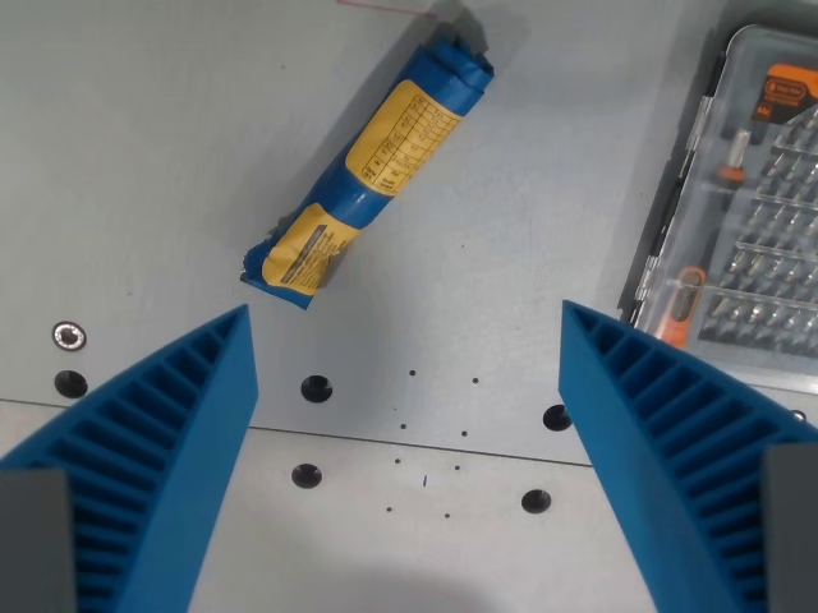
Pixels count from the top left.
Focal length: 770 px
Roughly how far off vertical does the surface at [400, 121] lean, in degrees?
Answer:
59
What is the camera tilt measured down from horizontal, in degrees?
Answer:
64
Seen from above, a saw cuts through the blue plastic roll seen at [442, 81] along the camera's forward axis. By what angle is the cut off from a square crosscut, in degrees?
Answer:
52
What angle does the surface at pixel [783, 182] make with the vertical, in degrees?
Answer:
87
